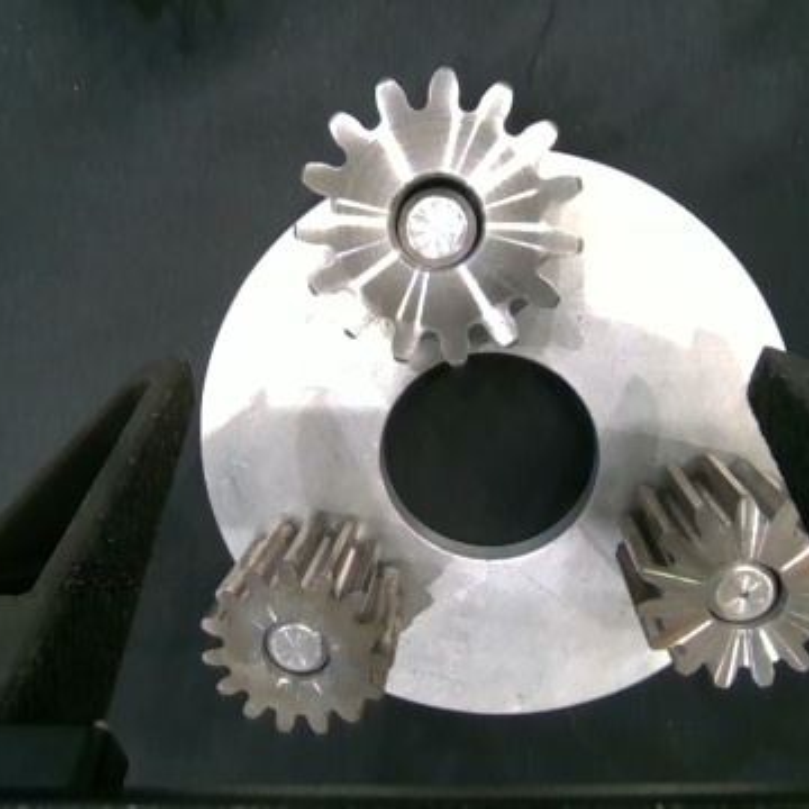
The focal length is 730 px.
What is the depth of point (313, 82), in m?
0.157
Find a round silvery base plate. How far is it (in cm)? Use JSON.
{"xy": [522, 641], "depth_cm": 17.5}
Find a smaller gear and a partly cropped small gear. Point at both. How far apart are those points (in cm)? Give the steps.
Smaller gear: pixel (302, 619), depth: about 15.0 cm
Partly cropped small gear: pixel (733, 596), depth: about 13.6 cm
Gap in the image plane: about 8.3 cm
Depth gap = 15.0 - 13.6 = 1.4 cm
Straight-line distance = sqrt(gap in the image plane^2 + depth gap^2) = sqrt(8.3^2 + 1.4^2) = 8.4 cm
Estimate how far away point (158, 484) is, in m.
0.108
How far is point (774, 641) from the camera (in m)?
0.136
